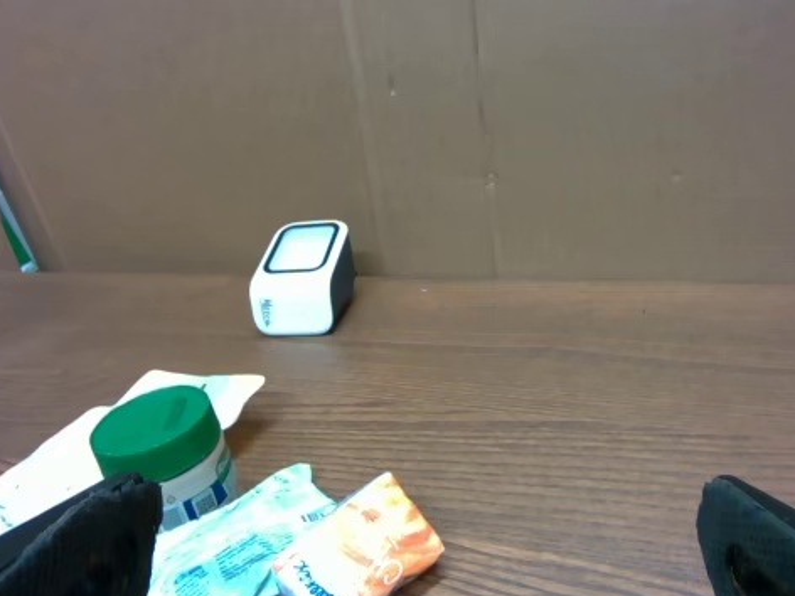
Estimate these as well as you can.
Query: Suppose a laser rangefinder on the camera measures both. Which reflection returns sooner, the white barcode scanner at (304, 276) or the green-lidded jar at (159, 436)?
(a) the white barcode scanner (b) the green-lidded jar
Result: (b)
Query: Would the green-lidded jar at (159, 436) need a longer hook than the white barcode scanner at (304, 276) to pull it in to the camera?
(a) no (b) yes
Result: (a)
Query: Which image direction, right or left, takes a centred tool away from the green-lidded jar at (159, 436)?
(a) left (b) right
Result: (b)
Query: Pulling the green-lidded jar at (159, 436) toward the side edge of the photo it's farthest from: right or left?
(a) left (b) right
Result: (b)
